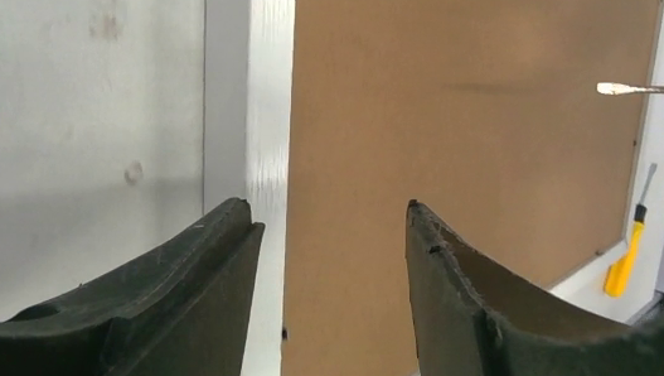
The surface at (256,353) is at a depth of 20.1 cm.
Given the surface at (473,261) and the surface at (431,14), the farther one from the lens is the surface at (431,14).
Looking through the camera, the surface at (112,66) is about 16.3 cm away.
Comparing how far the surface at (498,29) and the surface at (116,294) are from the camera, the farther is the surface at (498,29).
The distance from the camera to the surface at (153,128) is 17.7 cm.
